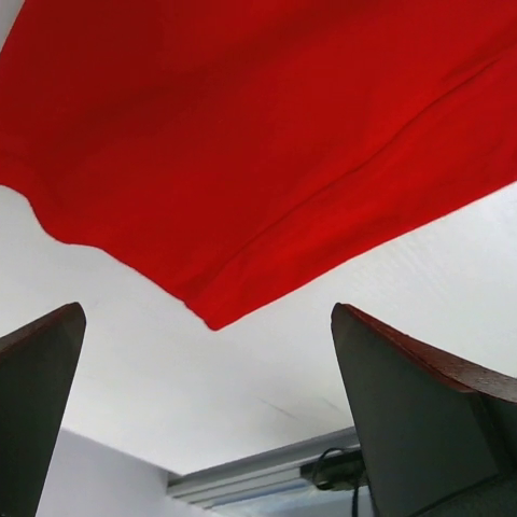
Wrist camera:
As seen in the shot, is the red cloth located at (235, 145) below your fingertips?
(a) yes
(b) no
(b) no
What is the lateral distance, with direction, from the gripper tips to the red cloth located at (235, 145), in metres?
right: 0.013 metres
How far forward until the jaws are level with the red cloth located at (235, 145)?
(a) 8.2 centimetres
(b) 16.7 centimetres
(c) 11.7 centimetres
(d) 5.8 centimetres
(a) 8.2 centimetres
